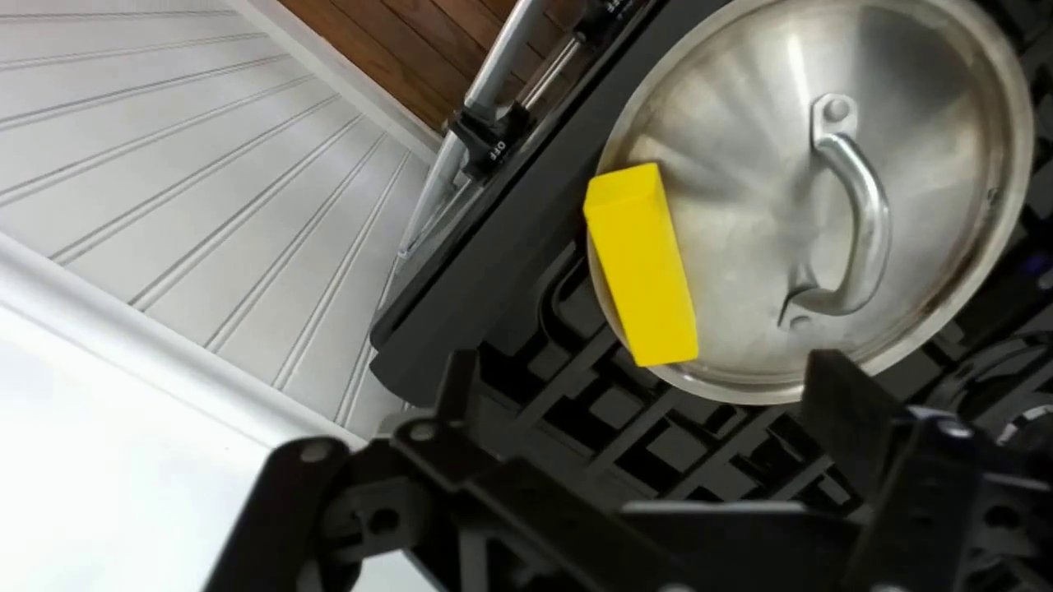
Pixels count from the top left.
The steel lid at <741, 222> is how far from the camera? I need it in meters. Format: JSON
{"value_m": 0.256}
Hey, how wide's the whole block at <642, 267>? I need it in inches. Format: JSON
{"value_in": 1.2}
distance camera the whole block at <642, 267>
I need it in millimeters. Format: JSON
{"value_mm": 230}
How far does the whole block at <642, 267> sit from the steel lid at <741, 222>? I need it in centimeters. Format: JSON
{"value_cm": 5.7}
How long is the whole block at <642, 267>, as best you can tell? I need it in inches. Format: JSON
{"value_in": 3.3}
